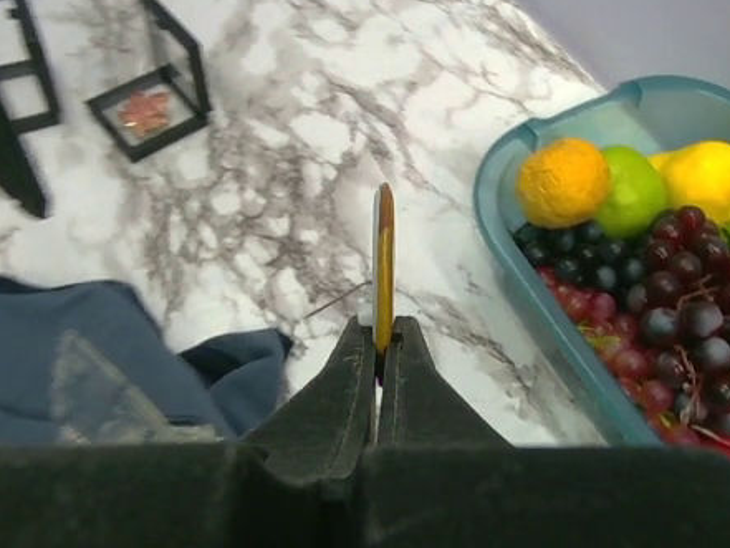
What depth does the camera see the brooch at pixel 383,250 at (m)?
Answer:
0.134 m
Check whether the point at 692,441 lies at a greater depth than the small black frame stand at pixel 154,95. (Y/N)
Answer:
N
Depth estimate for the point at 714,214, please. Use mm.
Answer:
438 mm
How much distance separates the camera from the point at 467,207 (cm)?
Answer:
49.8 cm
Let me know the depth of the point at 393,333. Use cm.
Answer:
12.9 cm
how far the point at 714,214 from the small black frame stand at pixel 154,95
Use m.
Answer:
0.430 m
